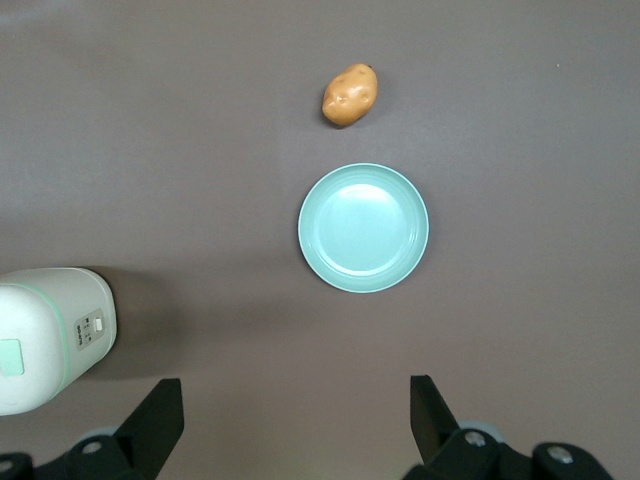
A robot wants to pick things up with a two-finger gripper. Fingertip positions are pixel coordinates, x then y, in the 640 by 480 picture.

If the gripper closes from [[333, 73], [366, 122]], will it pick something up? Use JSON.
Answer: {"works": true}

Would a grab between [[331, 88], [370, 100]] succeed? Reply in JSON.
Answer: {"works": false, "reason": "too_narrow"}

